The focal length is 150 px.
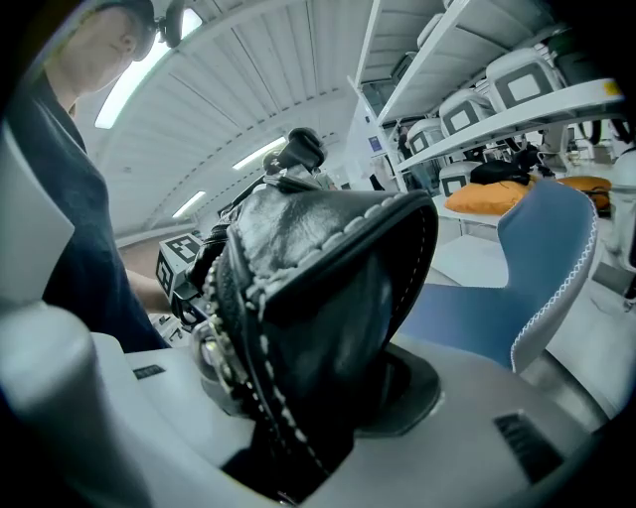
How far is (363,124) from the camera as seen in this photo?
139.81 inches

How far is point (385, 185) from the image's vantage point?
3.935 metres

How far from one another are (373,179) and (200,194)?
15.054 ft

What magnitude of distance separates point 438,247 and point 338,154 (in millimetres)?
3920

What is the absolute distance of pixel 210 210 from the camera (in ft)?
13.886

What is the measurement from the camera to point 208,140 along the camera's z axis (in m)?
1.928

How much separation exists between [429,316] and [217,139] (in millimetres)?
3610

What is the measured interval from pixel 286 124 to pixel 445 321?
3698 millimetres

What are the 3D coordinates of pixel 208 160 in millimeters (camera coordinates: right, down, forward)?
(-2263, -1935, 2375)

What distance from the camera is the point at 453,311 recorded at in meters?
0.444

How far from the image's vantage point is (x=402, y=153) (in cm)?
381.8

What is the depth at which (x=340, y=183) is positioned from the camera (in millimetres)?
3928

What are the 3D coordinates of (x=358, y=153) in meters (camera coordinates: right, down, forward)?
(1.159, -2.931, 3.800)

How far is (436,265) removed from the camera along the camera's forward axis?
3.647 feet

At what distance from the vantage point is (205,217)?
4.288 meters

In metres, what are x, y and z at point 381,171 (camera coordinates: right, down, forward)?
(1.839, -2.435, 3.882)

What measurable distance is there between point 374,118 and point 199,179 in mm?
3572
